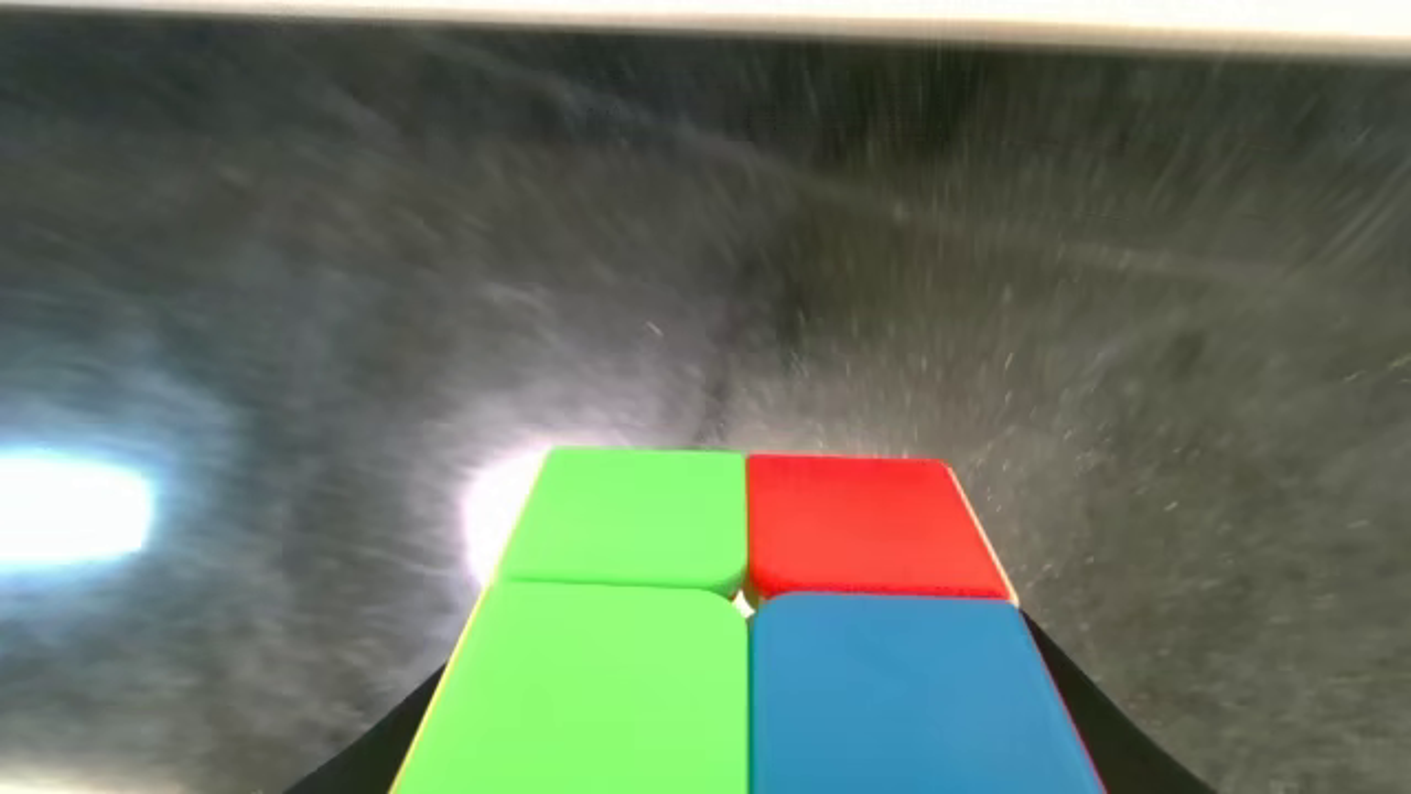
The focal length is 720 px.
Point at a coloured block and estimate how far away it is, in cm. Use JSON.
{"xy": [865, 528], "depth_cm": 7.8}
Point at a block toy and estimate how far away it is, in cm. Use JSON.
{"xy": [609, 693], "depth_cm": 6.1}
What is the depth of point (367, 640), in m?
0.247
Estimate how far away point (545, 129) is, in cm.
22.2
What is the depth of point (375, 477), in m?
0.240
